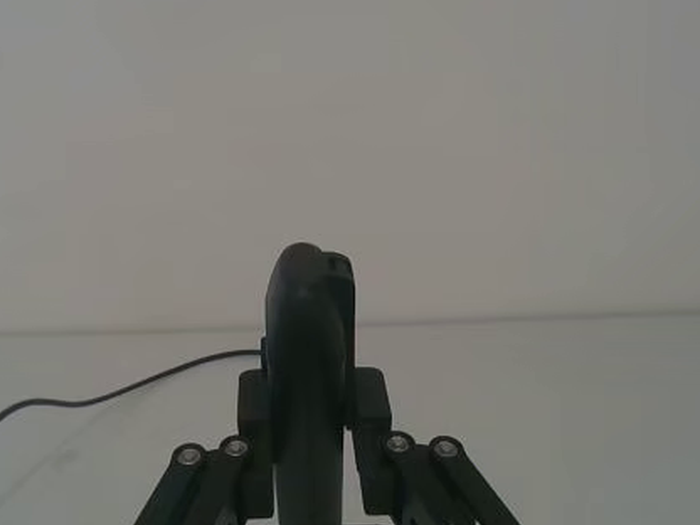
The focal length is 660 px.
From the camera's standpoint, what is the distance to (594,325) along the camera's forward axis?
55.7cm

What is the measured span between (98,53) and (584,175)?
40.9 centimetres

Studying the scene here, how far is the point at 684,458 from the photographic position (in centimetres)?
42.1

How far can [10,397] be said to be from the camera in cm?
55.8

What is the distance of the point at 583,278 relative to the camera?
1.908ft

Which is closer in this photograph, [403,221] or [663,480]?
[663,480]

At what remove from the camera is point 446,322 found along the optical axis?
0.593 metres

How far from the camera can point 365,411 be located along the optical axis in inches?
6.20

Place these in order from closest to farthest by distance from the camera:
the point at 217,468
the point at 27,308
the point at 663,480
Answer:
the point at 217,468 < the point at 663,480 < the point at 27,308

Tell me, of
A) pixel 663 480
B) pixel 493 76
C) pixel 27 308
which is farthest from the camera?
pixel 27 308

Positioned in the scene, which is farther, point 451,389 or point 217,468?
point 451,389

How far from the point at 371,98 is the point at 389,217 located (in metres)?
0.106

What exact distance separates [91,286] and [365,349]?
0.941 ft

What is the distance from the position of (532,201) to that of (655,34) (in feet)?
0.482

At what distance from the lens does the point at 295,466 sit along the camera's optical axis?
0.160 m

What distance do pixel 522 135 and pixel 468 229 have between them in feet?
0.298

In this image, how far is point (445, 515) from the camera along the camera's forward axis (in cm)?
13.3

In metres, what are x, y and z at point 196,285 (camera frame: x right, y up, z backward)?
(-0.150, -0.022, -0.633)

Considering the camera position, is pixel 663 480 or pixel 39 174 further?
pixel 39 174

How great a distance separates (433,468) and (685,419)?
36.8cm

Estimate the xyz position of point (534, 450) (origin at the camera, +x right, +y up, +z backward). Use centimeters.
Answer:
(11.6, -12.0, -43.4)

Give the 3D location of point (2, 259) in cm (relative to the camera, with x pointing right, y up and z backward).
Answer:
(-35.3, 0.2, -64.0)

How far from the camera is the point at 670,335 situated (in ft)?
1.752
